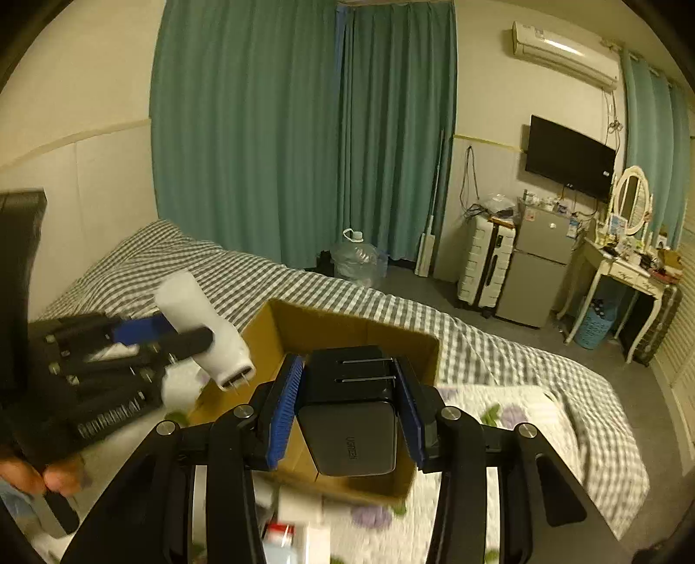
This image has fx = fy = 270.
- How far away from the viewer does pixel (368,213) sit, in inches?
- Approx. 87.5 inches.
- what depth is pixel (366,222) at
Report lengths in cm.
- Approx. 227.3 centimeters.
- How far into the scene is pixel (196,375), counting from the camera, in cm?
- Approx. 35.9 centimeters.
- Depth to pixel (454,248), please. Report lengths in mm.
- Approx. 1994 millimeters.
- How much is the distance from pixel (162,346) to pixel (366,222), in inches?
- Approx. 89.1 inches.
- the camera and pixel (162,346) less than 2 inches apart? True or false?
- False.
